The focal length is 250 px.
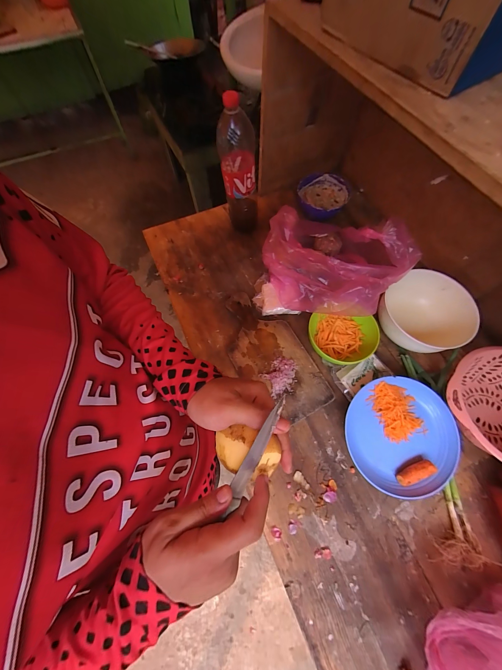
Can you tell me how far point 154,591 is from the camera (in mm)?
213

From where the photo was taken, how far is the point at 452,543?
44.1 centimetres

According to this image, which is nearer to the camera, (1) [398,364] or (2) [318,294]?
(2) [318,294]

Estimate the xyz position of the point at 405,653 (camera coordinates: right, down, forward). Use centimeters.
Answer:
(24.9, 51.2, 40.4)

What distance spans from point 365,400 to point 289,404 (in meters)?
0.162

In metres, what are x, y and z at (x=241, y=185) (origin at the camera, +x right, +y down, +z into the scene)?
(-0.024, -0.357, 0.599)

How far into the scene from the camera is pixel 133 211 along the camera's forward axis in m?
1.740

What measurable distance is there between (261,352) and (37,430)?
18.04 inches

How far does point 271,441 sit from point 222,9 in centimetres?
289.7

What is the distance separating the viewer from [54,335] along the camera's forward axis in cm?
19.3

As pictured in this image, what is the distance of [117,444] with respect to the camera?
244 millimetres

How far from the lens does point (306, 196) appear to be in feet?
2.466

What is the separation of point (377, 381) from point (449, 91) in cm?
45.3

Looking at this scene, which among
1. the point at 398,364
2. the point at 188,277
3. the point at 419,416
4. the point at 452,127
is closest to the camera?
the point at 452,127

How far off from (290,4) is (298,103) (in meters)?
0.202

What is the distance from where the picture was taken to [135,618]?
0.695ft

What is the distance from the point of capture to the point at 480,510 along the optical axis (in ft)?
1.581

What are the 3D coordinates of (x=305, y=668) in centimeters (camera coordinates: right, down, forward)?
(20.0, 123.4, 92.8)

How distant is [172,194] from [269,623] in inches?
90.49

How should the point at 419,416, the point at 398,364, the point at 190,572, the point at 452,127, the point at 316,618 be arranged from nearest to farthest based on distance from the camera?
the point at 190,572
the point at 452,127
the point at 316,618
the point at 419,416
the point at 398,364

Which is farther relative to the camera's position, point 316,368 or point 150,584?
point 316,368

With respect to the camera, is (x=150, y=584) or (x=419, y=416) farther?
(x=419, y=416)

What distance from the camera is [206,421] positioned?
0.256m
